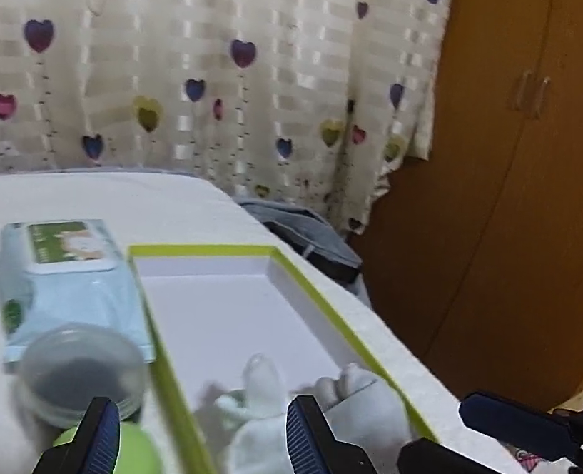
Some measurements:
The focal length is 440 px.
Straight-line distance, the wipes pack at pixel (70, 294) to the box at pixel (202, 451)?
Somewhere around 4.9 in.

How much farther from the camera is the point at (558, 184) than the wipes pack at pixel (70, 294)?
The point at (558, 184) is farther by 22.9 in.

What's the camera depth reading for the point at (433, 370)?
43.1 in from the camera.

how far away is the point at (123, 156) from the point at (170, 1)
The distance is about 12.4 in.

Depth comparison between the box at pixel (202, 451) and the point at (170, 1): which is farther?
The point at (170, 1), it's more distant.

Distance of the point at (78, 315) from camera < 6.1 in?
no

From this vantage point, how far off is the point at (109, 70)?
About 27.3 in.

